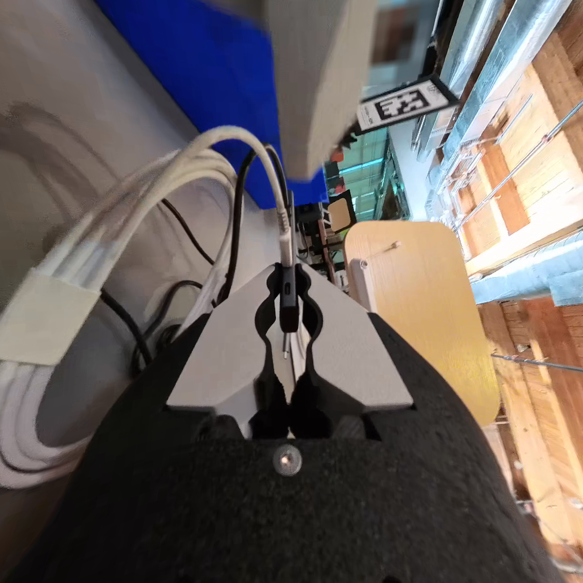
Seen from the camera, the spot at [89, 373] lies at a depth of 0.09m.
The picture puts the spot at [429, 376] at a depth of 0.07m.
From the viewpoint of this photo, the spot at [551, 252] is 2.20m away.
